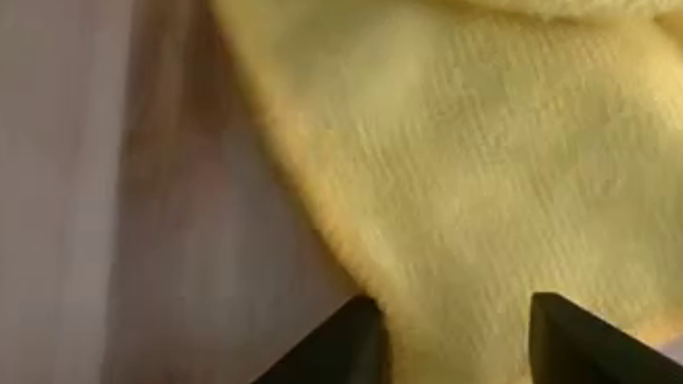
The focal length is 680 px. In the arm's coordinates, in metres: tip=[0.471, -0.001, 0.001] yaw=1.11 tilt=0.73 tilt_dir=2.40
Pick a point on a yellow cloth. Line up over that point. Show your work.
Yellow cloth: pixel (625, 107)
Going straight down, the gripper lands at: (456, 324)
Error right in the picture ~ 0.033 m
Error up in the picture ~ 0.041 m
Picture right, in the arm's axes = (cos(yaw), sin(yaw)) = (cos(1.11), sin(1.11)) = (0.445, 0.896)
Picture up, in the arm's axes = (-sin(yaw), cos(yaw)) = (-0.896, 0.445)
Move = error right * picture right + error up * picture up = 0.033 * (0.445, 0.896) + 0.041 * (-0.896, 0.445) = (-0.022, 0.048) m
Target = tip + move = (0.471, -0.001) + (-0.022, 0.048) = (0.449, 0.047) m
Distance to move = sqrt((-0.022)**2 + 0.048**2) = 0.053 m
Lined up before the move (within 0.02 m)? 0.053 >= 0.02, so no
